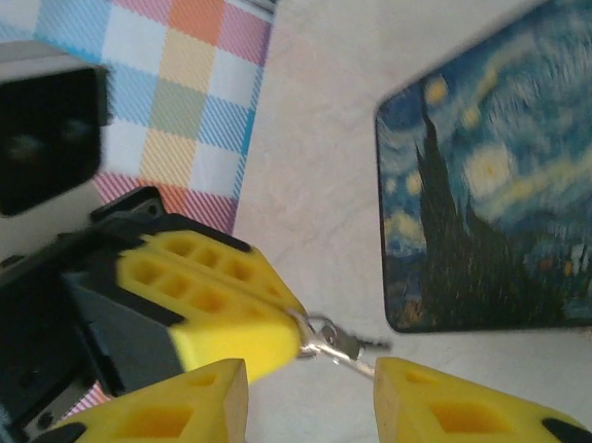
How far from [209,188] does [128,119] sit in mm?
178

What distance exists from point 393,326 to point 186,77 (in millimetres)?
609

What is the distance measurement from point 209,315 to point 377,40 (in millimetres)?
436

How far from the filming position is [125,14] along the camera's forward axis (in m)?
0.653

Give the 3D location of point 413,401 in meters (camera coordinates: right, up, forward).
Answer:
(0.020, -0.031, 0.069)

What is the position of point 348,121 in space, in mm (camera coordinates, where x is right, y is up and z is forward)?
(64, 121, 489)

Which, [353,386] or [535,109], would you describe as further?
[353,386]

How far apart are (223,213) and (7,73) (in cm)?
66.6

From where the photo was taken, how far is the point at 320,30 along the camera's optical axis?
1.906 feet

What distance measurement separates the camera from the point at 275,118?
648 millimetres

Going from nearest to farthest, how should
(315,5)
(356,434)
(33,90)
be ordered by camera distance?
1. (33,90)
2. (356,434)
3. (315,5)

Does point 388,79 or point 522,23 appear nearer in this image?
point 522,23

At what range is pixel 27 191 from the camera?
0.123 m

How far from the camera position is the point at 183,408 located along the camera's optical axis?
0.233 ft

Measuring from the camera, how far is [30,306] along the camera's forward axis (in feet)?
0.419

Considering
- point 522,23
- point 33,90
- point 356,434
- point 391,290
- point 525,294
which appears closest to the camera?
point 33,90

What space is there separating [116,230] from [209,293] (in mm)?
46

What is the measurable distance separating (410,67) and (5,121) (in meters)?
0.389

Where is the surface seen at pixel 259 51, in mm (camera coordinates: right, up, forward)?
(-69, 328, 784)

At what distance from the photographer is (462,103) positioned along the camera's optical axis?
252 millimetres

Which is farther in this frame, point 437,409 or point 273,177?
point 273,177

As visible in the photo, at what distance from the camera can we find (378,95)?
45.1cm

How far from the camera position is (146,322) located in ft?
0.390
